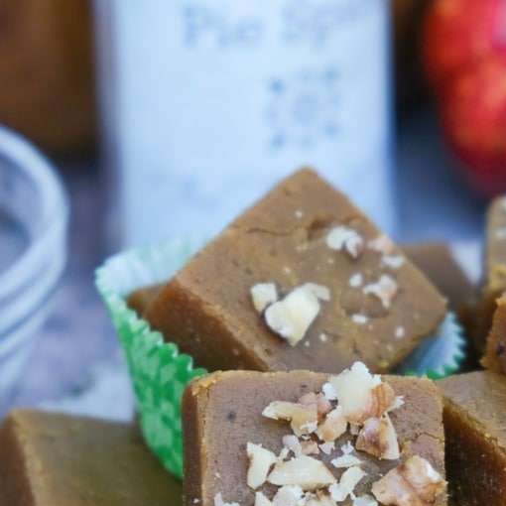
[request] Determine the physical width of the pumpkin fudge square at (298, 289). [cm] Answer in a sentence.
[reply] The pumpkin fudge square at (298, 289) has a width of 2.5 centimetres.
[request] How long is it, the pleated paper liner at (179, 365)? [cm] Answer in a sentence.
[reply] Judging from the image, the pleated paper liner at (179, 365) is about 4.6 centimetres long.
